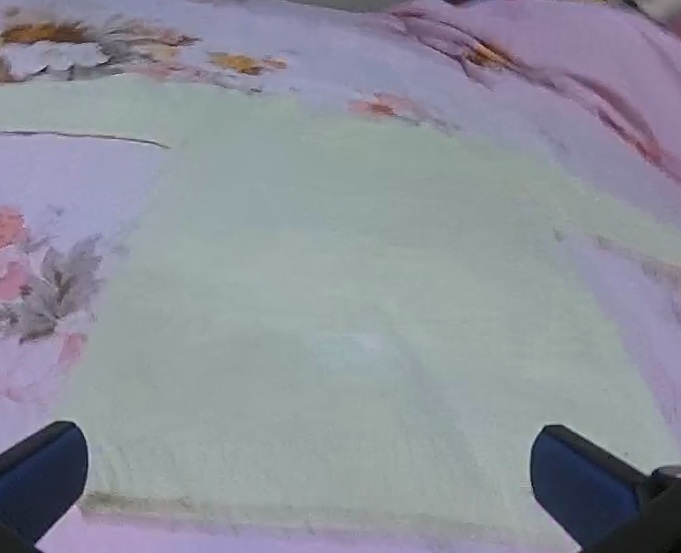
depth check: the spot at column 526, row 26 beyond the spot at column 244, row 246?
1. Yes 2. No
Answer:
1
The spot at column 174, row 280 vs the spot at column 236, row 444, which is nearer the lens?
1. the spot at column 174, row 280 2. the spot at column 236, row 444
Answer:
2
what's the real distance the spot at column 153, row 313 to the spot at column 244, row 246
1. 4 inches 2. 2 inches
Answer:
1
Range to the spot at column 153, row 313?
1. 5 inches 2. 26 inches 3. 8 inches 4. 15 inches
Answer:
4
Has the spot at column 667, row 343 got more than 14 inches of space between it and the camera?
1. No 2. Yes
Answer:
2
I want to know how far the spot at column 326, row 525 is from the camera.
1. 39 inches 2. 21 inches 3. 71 inches 4. 11 inches
Answer:
4
